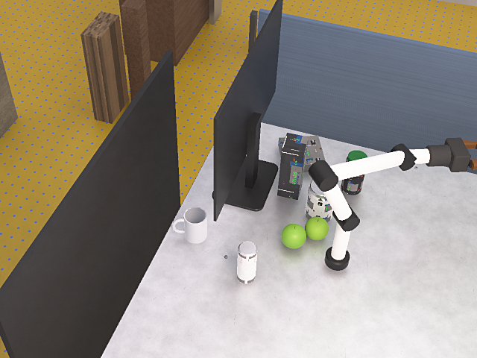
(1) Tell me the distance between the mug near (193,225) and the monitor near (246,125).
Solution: 0.33 m
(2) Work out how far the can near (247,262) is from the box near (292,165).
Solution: 0.36 m
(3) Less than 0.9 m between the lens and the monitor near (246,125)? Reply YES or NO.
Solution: NO
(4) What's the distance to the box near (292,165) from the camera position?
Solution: 2.05 m
